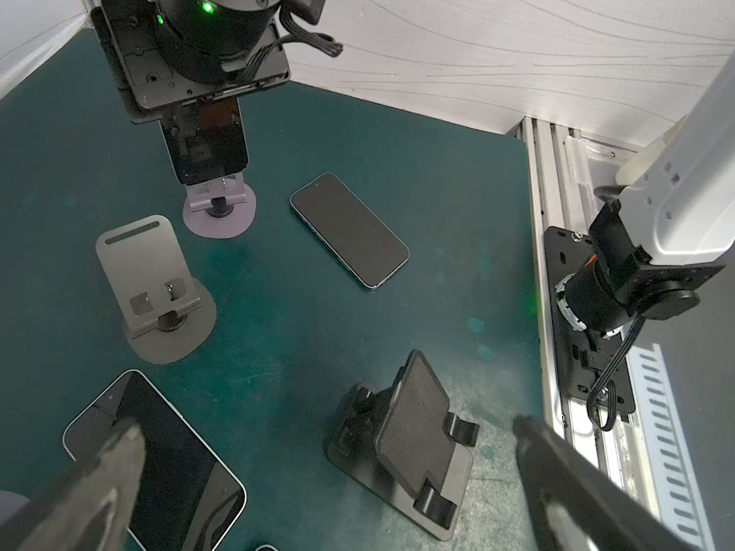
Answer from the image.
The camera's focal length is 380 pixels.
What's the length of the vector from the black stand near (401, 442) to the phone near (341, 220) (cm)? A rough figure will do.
26 centimetres

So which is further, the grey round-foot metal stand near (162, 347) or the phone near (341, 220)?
the phone

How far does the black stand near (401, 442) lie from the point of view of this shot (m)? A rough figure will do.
0.24 metres

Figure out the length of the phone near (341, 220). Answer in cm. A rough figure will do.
15 centimetres

